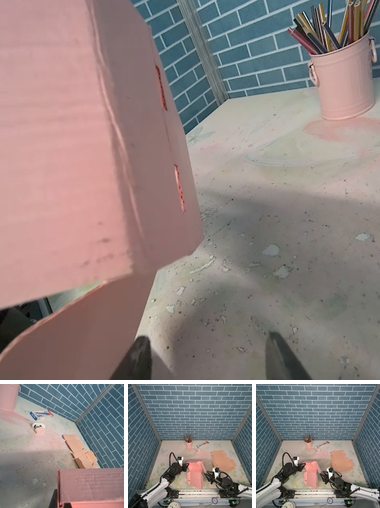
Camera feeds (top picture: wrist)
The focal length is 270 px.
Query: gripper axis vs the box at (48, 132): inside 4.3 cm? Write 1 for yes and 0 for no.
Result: 0
